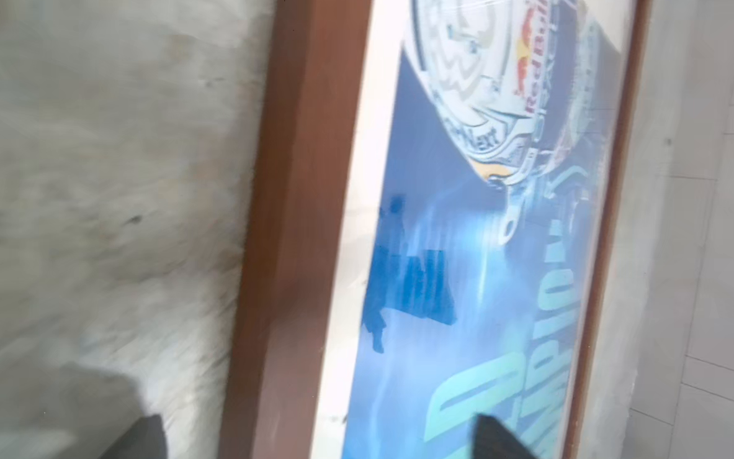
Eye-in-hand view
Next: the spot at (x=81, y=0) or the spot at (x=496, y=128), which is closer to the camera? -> The spot at (x=81, y=0), I think.
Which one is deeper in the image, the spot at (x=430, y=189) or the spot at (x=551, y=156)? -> The farther one is the spot at (x=551, y=156).
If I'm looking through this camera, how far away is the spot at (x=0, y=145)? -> Close to 6.4 cm.
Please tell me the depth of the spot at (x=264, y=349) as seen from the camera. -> The depth is 10.6 cm.
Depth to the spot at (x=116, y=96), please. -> 7.6 cm, roughly.
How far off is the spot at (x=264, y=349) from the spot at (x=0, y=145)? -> Straight line: 6.9 cm.
